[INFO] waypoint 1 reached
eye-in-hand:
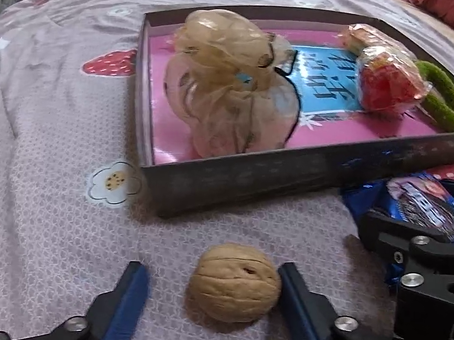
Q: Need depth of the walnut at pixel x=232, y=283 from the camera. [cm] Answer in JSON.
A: {"estimate_cm": 9.9}
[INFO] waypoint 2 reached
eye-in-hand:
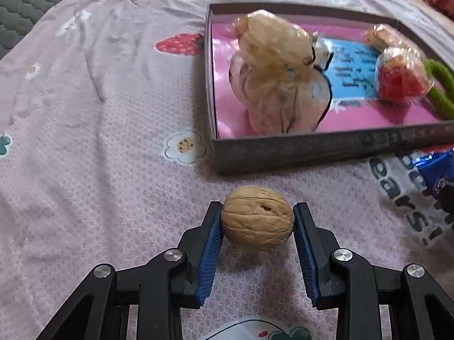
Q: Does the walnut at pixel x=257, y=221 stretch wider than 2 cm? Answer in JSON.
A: {"estimate": true}
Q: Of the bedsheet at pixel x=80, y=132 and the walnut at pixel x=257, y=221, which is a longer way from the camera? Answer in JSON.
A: {"estimate": "bedsheet"}
